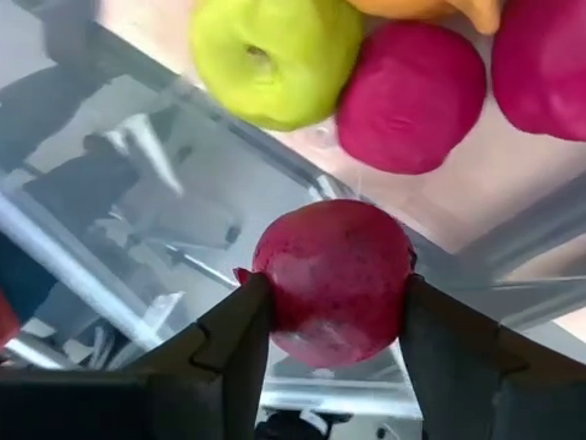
Q1. Making a collage where they overlap and the real depth order is kept, which of the green apple or the dark red round fruit at (331, 275) goes behind?
A1. the green apple

Q2. Would the dark red round fruit at (331, 275) have a smaller row number than the green apple in an image array where row 0 is the top?
A2. no

Q3. Assuming the dark red round fruit at (331, 275) and the green apple were identical in real size, which would cover more pixels, the dark red round fruit at (331, 275) or the green apple?
A3. the dark red round fruit

